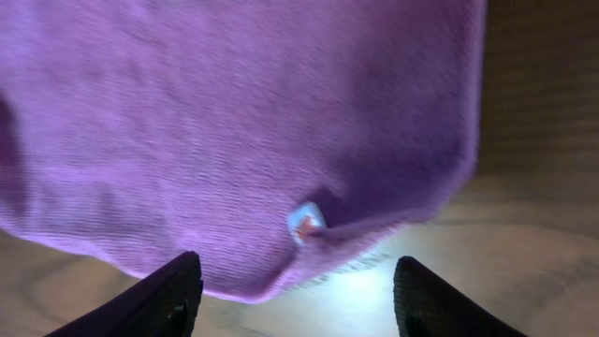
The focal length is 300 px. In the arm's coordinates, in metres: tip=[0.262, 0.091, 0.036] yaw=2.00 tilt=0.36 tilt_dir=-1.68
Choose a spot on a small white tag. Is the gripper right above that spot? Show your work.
Small white tag: pixel (306, 224)
Going straight down, the gripper lands at: (328, 222)
Gap right in the image ≈ -0.010 m
Gap up in the image ≈ -0.002 m
Image right, in the arm's axes = (cos(yaw), sin(yaw)) = (cos(2.00), sin(2.00)) = (-0.416, 0.909)
Image up, in the arm's axes = (-sin(yaw), cos(yaw)) = (-0.909, -0.416)
Move = gap right * image right + gap up * image up = -0.010 * (-0.416, 0.909) + (-0.002) * (-0.909, -0.416) = (0.006, -0.008) m
New position = tip + move = (0.262, 0.091) + (0.006, -0.008) = (0.268, 0.083) m
Length of the move = sqrt(0.006^2 + (-0.008)^2) = 0.010 m
Lined up (within 0.02 m)? 0.010 < 0.02, so yes
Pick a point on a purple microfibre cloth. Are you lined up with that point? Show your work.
Purple microfibre cloth: pixel (202, 112)
Going straight down, the gripper lands at: (328, 222)
Gap right in the image ≈ -0.065 m
Gap up in the image ≈ 0.046 m
Image right, in the arm's axes = (cos(yaw), sin(yaw)) = (cos(2.00), sin(2.00)) = (-0.416, 0.909)
Image up, in the arm's axes = (-sin(yaw), cos(yaw)) = (-0.909, -0.416)
Move = gap right * image right + gap up * image up = -0.065 * (-0.416, 0.909) + 0.046 * (-0.909, -0.416) = (-0.015, -0.078) m
New position = tip + move = (0.262, 0.091) + (-0.015, -0.078) = (0.247, 0.013) m
Length of the move = sqrt((-0.015)^2 + (-0.078)^2) = 0.079 m
Lined up (within 0.02 m)? 0.079 >= 0.02, so no
